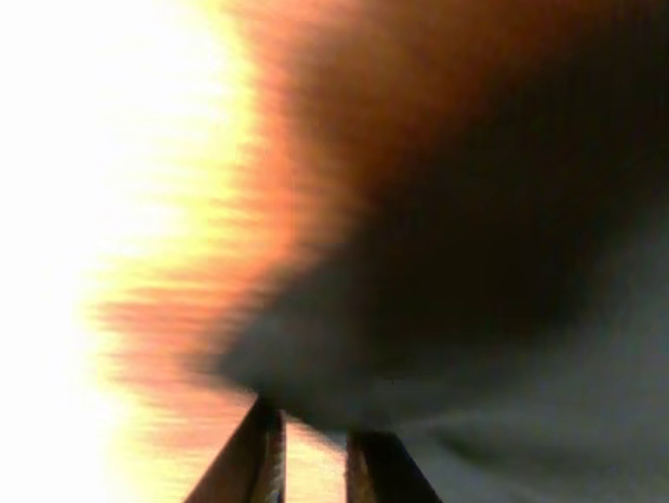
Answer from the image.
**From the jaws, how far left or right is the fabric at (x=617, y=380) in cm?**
right 6.1 cm

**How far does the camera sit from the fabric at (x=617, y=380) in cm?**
11.2 cm

